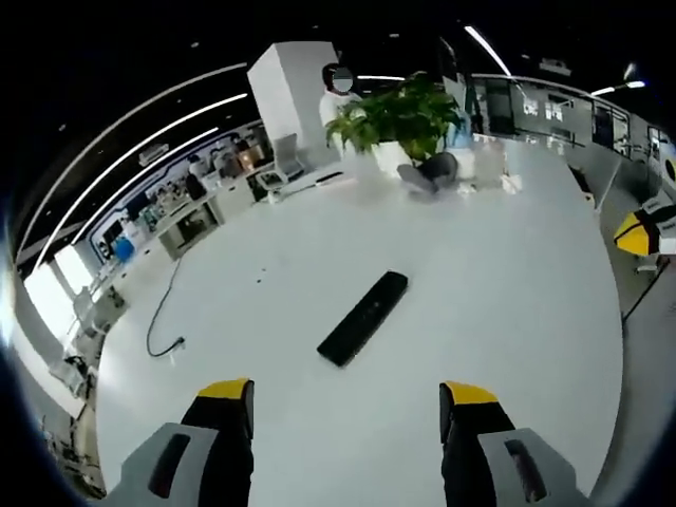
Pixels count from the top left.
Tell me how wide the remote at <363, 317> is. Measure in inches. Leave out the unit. 1.6
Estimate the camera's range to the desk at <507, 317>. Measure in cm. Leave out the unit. 21.5
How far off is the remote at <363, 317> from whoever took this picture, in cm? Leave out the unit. 27.1
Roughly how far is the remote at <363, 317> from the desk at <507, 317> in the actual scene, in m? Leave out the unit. 0.180
